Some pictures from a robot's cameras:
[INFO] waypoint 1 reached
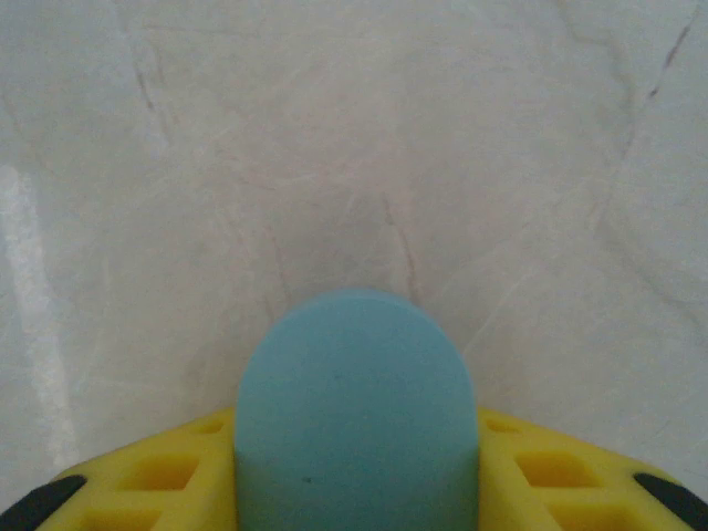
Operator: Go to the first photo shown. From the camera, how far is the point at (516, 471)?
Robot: approx. 6.4 cm
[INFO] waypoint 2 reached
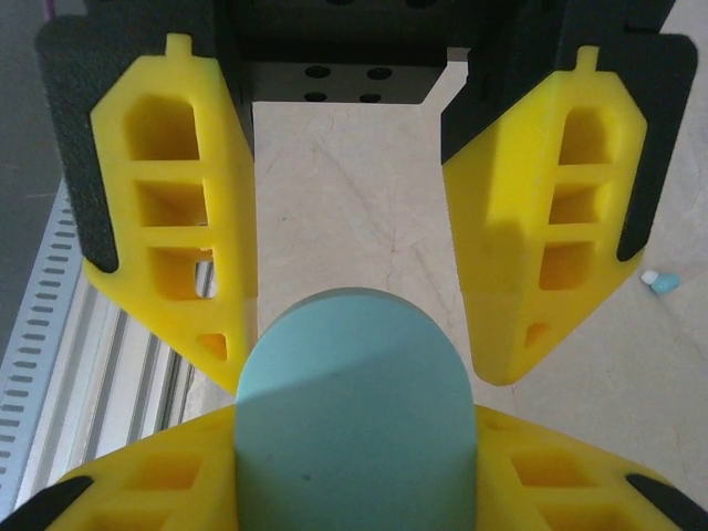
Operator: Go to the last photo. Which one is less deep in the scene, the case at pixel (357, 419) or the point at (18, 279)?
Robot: the case at pixel (357, 419)
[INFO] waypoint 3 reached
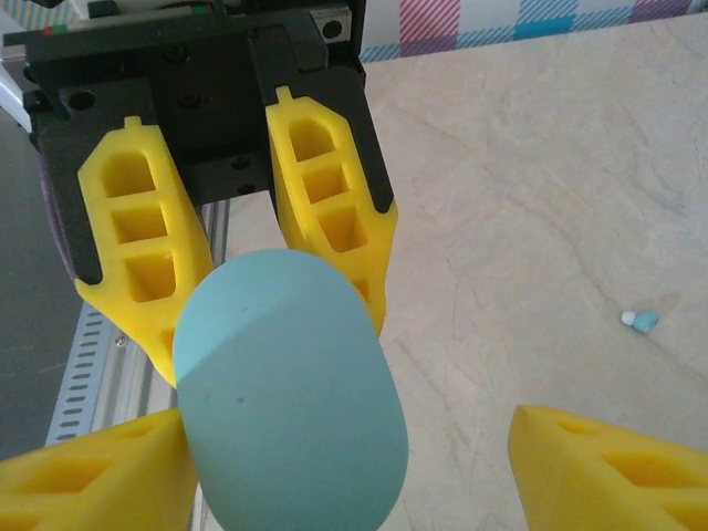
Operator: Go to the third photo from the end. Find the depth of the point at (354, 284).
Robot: approx. 9.4 cm
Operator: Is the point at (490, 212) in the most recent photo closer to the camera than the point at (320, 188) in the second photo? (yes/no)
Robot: no
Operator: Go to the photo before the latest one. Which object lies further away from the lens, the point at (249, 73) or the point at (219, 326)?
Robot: the point at (249, 73)
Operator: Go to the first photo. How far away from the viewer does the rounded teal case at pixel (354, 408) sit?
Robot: approx. 7.0 cm
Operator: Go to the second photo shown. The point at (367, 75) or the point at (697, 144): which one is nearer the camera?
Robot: the point at (367, 75)
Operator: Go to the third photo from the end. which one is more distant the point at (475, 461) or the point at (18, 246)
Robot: the point at (18, 246)
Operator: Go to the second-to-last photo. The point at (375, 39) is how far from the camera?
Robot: approx. 9.7 cm
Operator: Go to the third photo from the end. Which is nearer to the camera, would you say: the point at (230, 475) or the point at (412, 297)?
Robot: the point at (230, 475)
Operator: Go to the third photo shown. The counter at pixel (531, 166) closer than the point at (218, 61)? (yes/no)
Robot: no
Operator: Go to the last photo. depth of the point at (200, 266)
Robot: approx. 10.3 cm
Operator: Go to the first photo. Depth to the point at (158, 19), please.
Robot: approx. 8.9 cm
